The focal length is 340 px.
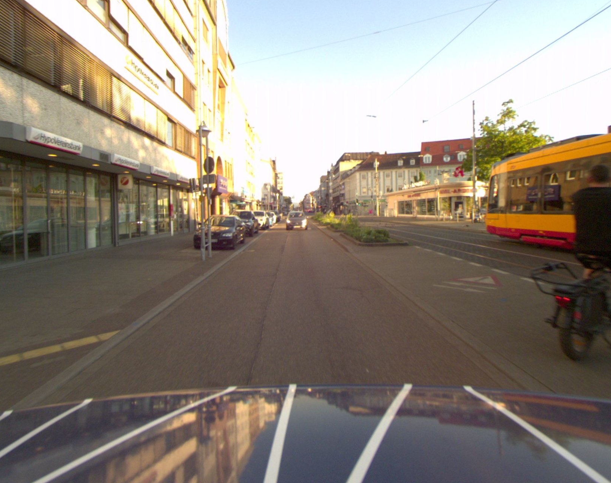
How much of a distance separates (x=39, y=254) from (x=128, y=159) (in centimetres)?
492

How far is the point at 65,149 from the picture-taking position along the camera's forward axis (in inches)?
326

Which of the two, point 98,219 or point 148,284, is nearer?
point 148,284

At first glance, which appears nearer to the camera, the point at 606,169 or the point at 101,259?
the point at 606,169

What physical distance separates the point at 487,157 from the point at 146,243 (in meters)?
28.1

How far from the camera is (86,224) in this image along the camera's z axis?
38.8ft

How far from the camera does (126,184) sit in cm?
1348

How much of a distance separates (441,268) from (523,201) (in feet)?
19.7

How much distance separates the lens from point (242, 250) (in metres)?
14.6

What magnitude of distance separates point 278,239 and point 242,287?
11.9 metres

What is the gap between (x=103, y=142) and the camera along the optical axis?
11.7 meters

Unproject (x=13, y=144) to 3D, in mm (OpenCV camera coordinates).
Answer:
(-6230, -2052, 6869)

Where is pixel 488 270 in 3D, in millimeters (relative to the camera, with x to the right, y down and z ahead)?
(4315, 656, 8309)

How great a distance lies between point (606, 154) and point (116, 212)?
16.1 meters

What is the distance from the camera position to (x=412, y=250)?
12.1 meters

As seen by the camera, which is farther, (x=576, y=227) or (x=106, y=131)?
(x=106, y=131)

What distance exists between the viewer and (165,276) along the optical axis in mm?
8766

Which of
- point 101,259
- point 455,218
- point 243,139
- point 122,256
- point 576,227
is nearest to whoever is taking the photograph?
point 576,227

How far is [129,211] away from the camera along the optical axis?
17406 mm

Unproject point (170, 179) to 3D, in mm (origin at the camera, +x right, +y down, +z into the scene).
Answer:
(-6487, -2985, 15911)

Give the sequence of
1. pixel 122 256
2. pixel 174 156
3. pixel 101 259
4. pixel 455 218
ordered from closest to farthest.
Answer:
pixel 101 259
pixel 122 256
pixel 174 156
pixel 455 218

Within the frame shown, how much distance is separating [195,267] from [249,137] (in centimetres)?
4792

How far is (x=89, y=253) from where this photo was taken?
12.0m
